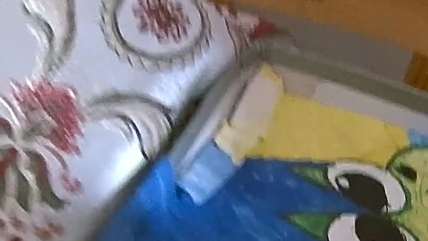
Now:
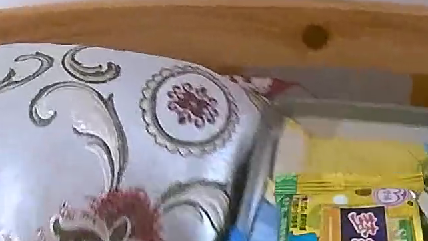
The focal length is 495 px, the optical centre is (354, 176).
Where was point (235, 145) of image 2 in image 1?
[195, 72]
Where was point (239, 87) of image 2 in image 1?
[221, 16]
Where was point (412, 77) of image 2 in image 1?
[413, 55]
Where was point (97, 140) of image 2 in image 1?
[44, 25]
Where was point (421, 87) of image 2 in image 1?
[420, 67]
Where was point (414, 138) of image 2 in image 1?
[398, 120]
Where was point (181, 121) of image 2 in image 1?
[142, 30]
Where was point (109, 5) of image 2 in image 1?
out of view
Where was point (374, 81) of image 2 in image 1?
[369, 49]
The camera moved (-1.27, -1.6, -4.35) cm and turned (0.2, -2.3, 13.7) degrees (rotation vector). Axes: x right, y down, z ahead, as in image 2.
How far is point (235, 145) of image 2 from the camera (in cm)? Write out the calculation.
Same point in image 1: (195, 72)
Lens distortion: too large to triangulate
Estimated depth ≈ 30.3 cm
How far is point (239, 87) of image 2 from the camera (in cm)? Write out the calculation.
Same point in image 1: (221, 16)
Lens distortion: too large to triangulate
Estimated depth ≈ 34.9 cm
